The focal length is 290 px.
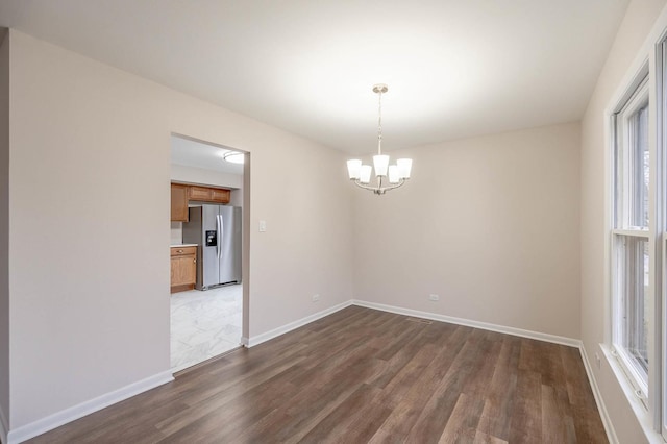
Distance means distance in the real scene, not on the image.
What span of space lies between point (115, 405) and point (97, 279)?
96 centimetres

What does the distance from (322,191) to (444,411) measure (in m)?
3.11

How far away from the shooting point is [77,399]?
2.08m

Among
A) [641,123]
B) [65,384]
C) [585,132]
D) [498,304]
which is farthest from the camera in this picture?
[498,304]

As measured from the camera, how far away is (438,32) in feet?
6.08

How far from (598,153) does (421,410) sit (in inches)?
95.5

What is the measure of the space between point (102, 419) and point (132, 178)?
1764 millimetres

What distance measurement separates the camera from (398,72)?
233 centimetres

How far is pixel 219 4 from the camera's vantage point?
163 centimetres

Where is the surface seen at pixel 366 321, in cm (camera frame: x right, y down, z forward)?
(46, 141, 417)

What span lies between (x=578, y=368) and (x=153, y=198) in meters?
4.18

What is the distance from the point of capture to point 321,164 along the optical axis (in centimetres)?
445

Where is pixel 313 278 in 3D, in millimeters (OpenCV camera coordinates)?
(-293, 819, 4250)

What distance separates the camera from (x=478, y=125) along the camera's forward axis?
3.52m

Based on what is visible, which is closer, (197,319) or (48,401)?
(48,401)

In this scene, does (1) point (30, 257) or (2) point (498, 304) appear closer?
(1) point (30, 257)

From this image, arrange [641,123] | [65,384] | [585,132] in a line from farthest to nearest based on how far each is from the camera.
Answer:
[585,132], [65,384], [641,123]

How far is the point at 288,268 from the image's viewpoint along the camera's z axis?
384 centimetres

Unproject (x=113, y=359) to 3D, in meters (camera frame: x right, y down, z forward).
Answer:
(-1.69, 1.05, 2.26)

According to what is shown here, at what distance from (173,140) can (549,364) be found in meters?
5.29

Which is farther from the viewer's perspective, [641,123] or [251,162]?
[251,162]

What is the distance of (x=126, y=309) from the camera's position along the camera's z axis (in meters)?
2.34

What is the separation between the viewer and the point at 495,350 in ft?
10.5
